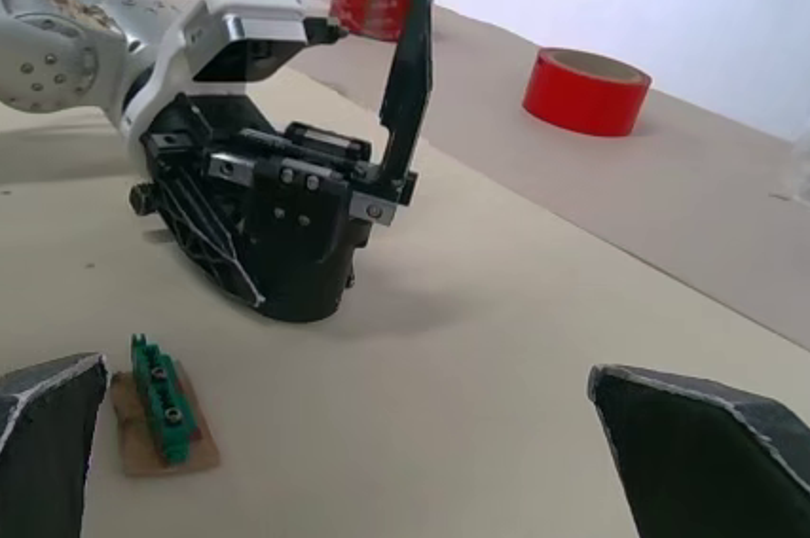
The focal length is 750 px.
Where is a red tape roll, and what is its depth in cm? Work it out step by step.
Position in the image: (587, 93)
Endpoints: (531, 74), (637, 110)
Apparent size = sqrt((637 - 531)^2 + (110 - 74)^2) = 112 px
True size ≈ 9.0 cm
Depth = focal length * true size / apparent size = 750 * 9.0 / 112 = 60.3 cm
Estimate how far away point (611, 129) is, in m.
0.61
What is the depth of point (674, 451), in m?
0.09
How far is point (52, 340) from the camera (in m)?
0.27
